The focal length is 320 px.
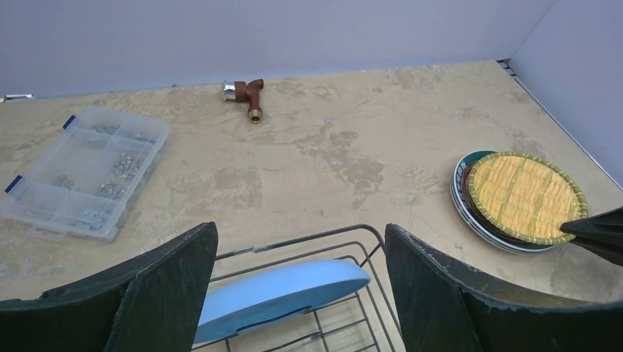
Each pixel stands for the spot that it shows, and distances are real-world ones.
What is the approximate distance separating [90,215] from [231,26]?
0.389 m

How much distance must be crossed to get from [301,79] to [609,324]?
68.9cm

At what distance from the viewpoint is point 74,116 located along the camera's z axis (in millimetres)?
484

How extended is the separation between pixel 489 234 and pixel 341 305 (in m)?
0.259

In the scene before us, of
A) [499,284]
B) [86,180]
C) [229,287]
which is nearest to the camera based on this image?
[499,284]

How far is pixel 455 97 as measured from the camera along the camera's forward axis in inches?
28.91

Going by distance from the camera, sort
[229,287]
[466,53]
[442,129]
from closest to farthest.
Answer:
[229,287] → [442,129] → [466,53]

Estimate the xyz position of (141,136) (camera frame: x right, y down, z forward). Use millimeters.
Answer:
(-272, -65, 492)

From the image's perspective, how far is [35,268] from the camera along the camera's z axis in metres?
0.398

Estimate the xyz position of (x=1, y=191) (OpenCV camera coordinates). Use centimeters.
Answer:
(-44.5, 2.0, 44.5)

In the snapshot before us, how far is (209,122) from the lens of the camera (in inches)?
22.72

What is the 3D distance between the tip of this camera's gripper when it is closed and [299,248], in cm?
33.1

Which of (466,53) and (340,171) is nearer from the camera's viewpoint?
(340,171)

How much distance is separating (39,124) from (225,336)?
477mm

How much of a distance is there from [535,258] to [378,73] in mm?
488

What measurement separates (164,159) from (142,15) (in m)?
0.238

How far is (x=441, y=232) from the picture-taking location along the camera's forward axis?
1.712ft

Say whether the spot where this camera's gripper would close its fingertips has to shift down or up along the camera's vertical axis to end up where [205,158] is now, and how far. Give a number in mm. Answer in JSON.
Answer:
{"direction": "up", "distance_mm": 56}

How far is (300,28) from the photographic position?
61.6 centimetres

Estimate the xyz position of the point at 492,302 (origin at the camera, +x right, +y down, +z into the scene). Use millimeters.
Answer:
(35, 24, 61)

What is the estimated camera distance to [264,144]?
56.9 cm

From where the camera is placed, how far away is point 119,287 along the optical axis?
75 millimetres

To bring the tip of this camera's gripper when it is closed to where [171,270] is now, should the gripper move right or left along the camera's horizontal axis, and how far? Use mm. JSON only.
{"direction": "left", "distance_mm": 38}

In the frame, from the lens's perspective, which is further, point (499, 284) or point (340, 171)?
point (340, 171)

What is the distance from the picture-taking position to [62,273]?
399mm

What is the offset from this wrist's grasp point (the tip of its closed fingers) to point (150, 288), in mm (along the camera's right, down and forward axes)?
(-38, 6, -61)

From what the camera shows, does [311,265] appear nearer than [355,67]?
Yes
